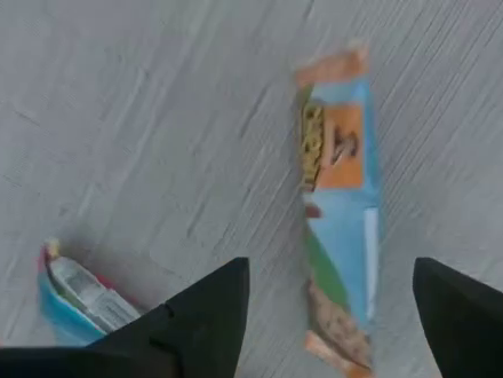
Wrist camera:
1. In a sideways sweep starting at the far left edge of the camera view, does the gripper line up with the blue bar at pixel (85, 300) before or after its current spot?
before
2. To nest the blue bar at pixel (85, 300) onto the multicolour bar at pixel (337, 258), which horizontal direction must the blue bar at pixel (85, 300) move as the camera sees it: left or right?
right
